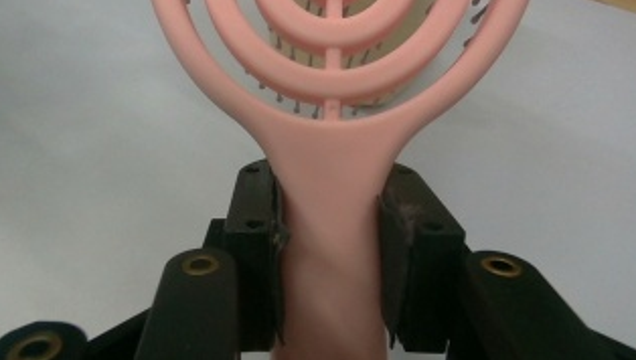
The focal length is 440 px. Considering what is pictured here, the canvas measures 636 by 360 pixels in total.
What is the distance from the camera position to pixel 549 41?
0.29 meters

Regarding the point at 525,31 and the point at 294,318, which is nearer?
the point at 294,318

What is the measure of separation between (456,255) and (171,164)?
0.18 meters

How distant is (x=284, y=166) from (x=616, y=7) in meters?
0.37

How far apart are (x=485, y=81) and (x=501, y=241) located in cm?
10.4

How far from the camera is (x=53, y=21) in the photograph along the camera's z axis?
276 millimetres

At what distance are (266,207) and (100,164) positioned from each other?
7.11 inches

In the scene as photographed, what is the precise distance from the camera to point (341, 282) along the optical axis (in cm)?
7.3

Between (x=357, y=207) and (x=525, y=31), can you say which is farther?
(x=525, y=31)

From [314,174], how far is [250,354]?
124 millimetres

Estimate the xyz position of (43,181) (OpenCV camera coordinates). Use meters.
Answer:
(-0.137, 0.001, 0.209)

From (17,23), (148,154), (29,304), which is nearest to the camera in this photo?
(29,304)

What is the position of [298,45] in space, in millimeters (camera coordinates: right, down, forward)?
(-3, -23, 74)

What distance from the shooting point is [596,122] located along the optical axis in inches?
9.92

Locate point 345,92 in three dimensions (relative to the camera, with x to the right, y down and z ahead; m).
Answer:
(0.004, -0.015, 0.073)

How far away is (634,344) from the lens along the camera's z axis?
0.19 meters

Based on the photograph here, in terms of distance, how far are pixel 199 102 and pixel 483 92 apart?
0.16m

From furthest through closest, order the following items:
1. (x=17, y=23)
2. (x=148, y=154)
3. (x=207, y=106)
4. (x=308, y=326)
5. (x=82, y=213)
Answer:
(x=17, y=23)
(x=207, y=106)
(x=148, y=154)
(x=82, y=213)
(x=308, y=326)

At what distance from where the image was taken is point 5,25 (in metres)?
0.27

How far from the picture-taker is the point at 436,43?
7.2cm

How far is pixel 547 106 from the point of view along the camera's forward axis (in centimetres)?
25.7

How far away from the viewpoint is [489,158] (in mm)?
233

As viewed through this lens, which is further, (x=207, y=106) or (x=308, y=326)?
(x=207, y=106)
